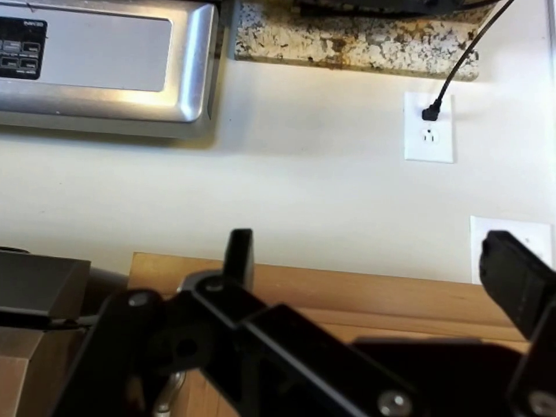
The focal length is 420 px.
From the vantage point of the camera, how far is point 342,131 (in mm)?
696

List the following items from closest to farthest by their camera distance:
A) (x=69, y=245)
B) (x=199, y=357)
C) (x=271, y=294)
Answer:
(x=199, y=357)
(x=271, y=294)
(x=69, y=245)

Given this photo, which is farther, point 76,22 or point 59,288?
point 76,22

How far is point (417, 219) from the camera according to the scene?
66.2 cm

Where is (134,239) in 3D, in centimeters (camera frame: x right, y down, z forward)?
(-21.6, 4.7, 64.9)

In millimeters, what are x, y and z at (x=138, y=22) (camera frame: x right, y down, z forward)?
(-185, -247, 572)

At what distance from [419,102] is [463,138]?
0.312ft

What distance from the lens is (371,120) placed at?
70.1 cm

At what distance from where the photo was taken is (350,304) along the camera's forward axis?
1.064ft

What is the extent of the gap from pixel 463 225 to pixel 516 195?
0.346 ft

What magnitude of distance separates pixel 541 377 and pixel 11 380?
248 mm

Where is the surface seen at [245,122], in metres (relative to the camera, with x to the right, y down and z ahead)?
(-0.052, -0.141, 0.697)

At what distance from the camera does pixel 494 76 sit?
727 millimetres

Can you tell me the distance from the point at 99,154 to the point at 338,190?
383 mm

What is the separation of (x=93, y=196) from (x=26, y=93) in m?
0.171

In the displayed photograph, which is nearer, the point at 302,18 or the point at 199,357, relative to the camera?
the point at 199,357

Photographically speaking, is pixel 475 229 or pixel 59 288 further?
pixel 475 229

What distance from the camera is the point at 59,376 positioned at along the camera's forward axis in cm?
25.6

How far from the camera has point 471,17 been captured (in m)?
0.712

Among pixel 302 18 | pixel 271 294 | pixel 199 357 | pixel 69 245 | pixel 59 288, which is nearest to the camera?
pixel 199 357

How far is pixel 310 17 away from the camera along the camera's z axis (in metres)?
0.727

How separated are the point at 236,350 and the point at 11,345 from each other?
192 mm

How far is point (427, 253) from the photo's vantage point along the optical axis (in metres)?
0.649
